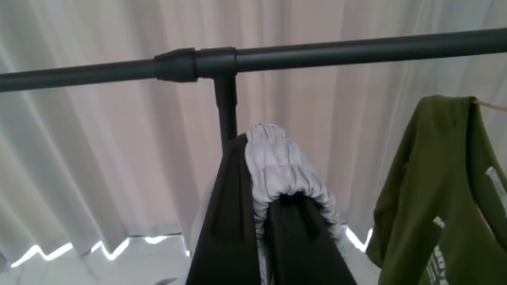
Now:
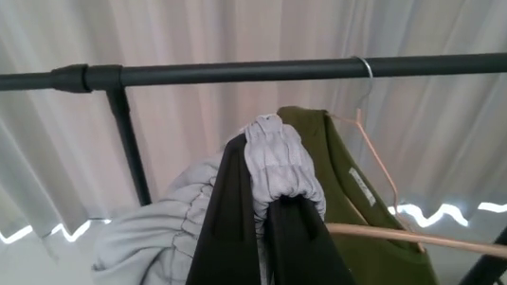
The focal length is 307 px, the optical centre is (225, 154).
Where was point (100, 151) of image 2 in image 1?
[145, 164]
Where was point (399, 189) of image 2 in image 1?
hidden
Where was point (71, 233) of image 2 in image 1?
[111, 251]
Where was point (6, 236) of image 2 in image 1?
[46, 253]
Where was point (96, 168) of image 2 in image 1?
[139, 181]
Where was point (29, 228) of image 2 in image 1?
[69, 245]
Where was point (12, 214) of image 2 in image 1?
[54, 231]
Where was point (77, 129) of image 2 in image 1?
[122, 141]
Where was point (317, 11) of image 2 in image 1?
[383, 7]
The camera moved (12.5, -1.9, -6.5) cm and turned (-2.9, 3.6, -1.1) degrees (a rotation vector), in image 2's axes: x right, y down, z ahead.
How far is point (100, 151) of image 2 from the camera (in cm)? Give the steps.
Same point in image 1: (145, 164)
Lens distortion: small
With the camera's turn undone = (145, 164) rotated by (2.9, -3.6, 1.1) degrees = (124, 147)
Parallax in x = 124 − 100 = 24 px
Pixels from centre = 124 − 225 = -101 px
Depth = (focal length × move right − pixels from centre × move ahead) ÷ parallax = (307 × 12.5 − (-101) × (-6.5)) ÷ 24 = (3837.5 − 656.5) ÷ 24 = 3181 ÷ 24 = 132.5 cm
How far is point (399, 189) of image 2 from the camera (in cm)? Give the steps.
Same point in image 1: hidden, so can't triangulate
Depth by eye ≈ 151.8 cm
